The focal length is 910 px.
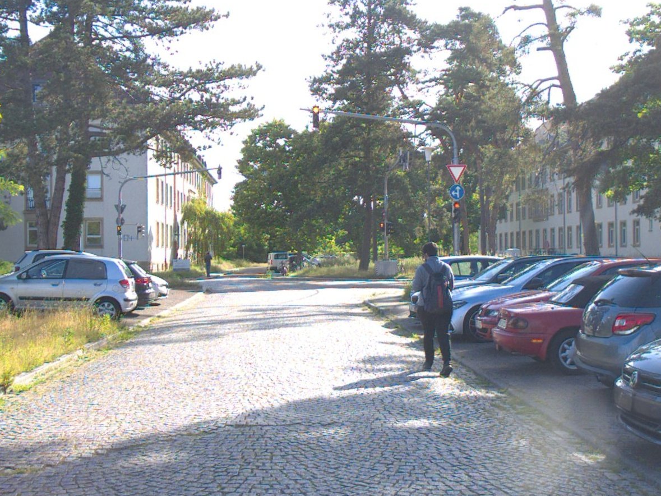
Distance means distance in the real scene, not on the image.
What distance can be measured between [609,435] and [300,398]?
325cm

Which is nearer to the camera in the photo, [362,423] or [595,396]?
[362,423]

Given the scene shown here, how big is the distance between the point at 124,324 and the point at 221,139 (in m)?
22.5

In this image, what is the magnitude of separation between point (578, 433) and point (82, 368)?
7.38 metres

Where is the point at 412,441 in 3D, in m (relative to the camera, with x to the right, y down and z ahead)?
(0.67, 1.52, 7.50)

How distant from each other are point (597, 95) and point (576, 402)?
15.4 metres

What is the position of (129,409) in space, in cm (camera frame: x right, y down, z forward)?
(-202, 155, 906)

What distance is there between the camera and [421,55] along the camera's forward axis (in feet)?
200

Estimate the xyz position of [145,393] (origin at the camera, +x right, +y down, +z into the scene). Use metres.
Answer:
(-2.07, 1.55, 10.09)

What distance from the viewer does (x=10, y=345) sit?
14.6 meters

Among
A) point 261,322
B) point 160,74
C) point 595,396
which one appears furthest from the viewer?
point 160,74

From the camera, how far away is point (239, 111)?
45.0 meters

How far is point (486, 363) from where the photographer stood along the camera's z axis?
43.5 ft

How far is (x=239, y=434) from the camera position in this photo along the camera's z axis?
301 inches

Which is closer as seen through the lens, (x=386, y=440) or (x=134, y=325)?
(x=386, y=440)

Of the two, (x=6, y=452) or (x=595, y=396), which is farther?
(x=595, y=396)

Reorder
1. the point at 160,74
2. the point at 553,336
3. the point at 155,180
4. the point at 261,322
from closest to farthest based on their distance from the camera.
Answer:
the point at 553,336
the point at 261,322
the point at 160,74
the point at 155,180

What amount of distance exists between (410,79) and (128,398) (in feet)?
175

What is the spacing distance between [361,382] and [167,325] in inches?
412

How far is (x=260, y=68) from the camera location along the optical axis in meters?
42.6

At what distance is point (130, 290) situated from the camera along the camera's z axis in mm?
20848

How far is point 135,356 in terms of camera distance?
14021 millimetres

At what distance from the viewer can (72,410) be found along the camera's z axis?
921 cm
